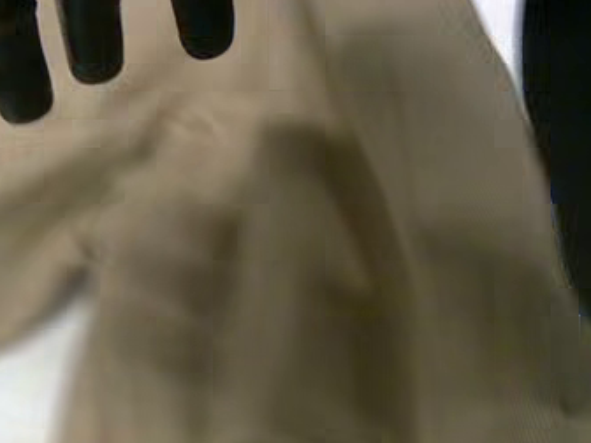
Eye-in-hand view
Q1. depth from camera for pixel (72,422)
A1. 25.8 cm

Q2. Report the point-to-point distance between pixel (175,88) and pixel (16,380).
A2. 15.5 cm

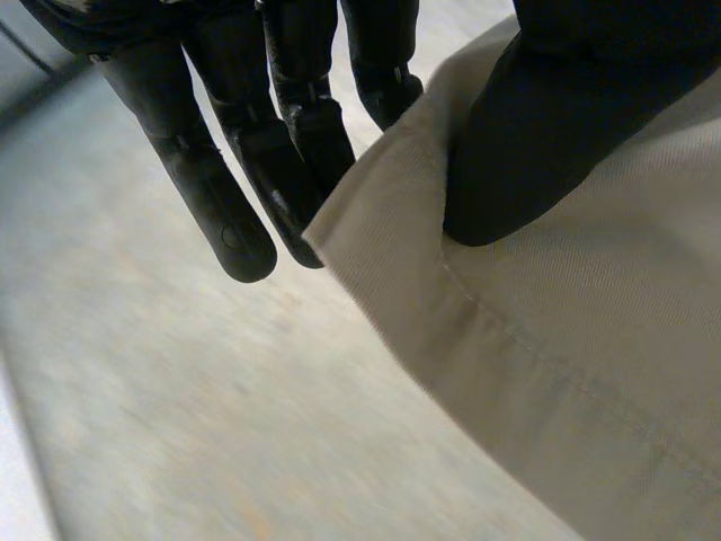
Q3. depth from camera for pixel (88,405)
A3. 65.3 cm

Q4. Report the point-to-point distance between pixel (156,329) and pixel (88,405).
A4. 14.3 cm

